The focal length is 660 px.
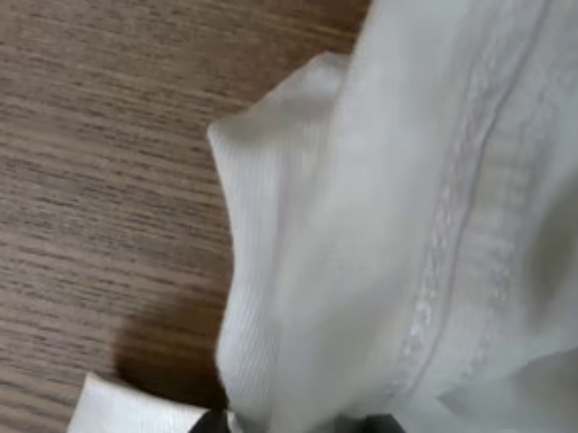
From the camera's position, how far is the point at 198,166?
117 millimetres

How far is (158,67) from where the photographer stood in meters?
0.11

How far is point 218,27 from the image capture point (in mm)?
108

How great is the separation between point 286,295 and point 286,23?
0.145 feet

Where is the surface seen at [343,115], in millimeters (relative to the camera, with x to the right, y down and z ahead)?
(8, -14, 92)

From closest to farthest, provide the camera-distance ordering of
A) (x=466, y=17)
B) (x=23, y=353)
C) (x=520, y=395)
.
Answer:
(x=466, y=17) < (x=520, y=395) < (x=23, y=353)

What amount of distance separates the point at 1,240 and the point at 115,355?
0.03 meters

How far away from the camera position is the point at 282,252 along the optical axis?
9.8 cm

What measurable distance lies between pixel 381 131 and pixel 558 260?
0.04 m

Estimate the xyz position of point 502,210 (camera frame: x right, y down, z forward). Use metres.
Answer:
(0.031, -0.001, 0.096)

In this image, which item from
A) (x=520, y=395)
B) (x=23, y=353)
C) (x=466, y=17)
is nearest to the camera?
(x=466, y=17)

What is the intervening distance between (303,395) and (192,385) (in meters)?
0.04

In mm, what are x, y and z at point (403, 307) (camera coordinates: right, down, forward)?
(17, 13, 94)

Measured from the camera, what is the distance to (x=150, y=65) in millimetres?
112

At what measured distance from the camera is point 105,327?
0.13 meters

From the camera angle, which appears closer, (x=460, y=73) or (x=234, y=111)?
(x=460, y=73)

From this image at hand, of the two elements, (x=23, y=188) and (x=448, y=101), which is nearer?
(x=448, y=101)

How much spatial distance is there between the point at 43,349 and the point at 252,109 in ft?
0.22

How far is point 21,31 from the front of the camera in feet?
0.37

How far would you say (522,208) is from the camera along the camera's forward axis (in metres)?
0.10

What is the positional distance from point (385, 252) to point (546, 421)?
0.04 m

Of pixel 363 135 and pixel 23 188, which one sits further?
pixel 23 188

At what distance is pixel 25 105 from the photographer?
11.7 cm
